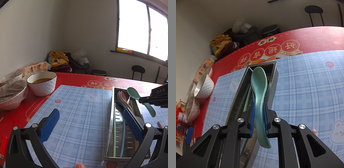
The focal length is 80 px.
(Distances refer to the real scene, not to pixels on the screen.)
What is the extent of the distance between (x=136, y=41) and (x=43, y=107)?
157.5cm

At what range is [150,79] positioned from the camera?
43.57 inches

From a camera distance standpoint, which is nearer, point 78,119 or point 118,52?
point 78,119

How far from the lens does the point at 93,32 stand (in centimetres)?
103.8

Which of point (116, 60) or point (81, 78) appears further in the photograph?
point (116, 60)

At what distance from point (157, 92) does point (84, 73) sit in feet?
3.73

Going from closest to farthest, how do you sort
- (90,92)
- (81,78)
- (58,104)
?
(58,104), (90,92), (81,78)

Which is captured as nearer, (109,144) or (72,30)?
(109,144)

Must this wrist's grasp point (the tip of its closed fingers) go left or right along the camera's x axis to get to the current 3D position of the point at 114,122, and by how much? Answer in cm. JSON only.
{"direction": "right", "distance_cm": 7.3}

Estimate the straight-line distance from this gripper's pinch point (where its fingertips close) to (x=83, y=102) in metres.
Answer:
0.16

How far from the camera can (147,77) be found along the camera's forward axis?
1.11 metres

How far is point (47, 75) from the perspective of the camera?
1.257 ft

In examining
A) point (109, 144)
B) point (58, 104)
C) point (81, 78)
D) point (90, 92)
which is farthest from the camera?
point (81, 78)

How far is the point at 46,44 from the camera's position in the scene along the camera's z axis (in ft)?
2.53

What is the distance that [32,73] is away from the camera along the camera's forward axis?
478 mm

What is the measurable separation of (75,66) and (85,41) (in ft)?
1.60

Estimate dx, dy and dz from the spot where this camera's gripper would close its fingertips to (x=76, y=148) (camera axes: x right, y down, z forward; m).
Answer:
(-0.031, 0.102, 0.005)

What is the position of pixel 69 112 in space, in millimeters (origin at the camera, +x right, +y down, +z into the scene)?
(-47, 91, 240)

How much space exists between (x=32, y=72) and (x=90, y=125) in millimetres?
530

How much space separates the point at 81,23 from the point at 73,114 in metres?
1.30

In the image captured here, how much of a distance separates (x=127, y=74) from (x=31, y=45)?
1.38 meters

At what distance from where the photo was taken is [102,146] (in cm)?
13.6

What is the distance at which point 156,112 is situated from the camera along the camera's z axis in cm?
20.7

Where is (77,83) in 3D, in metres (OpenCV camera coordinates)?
(-0.034, -0.005, 0.443)

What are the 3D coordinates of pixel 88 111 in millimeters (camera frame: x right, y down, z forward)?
(12, 89, 244)

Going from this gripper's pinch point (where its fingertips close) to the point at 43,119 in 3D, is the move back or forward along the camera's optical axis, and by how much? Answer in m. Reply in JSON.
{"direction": "back", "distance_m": 0.050}

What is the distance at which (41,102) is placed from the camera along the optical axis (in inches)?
10.94
